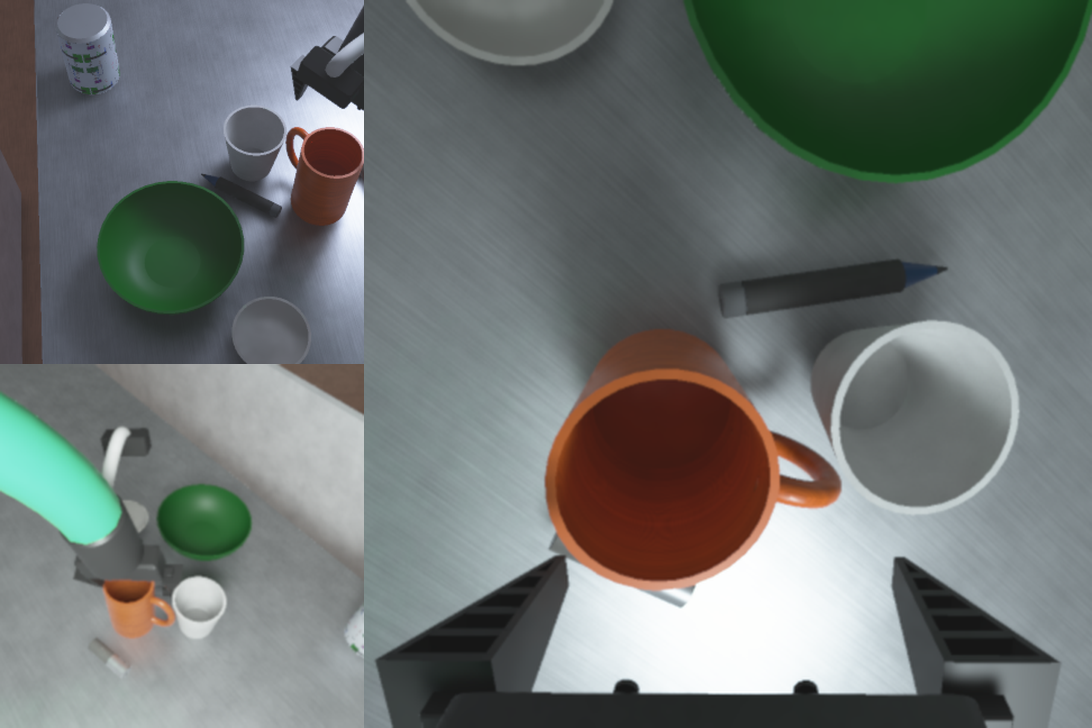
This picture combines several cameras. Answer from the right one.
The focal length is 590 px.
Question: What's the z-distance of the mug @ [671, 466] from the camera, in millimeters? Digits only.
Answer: 287

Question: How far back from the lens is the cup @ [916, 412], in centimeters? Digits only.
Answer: 28.3

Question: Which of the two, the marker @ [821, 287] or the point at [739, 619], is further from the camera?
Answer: point at [739, 619]

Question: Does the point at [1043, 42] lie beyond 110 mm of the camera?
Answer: Yes

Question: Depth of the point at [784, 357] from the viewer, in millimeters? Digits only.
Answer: 288

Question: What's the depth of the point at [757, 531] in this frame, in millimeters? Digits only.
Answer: 186

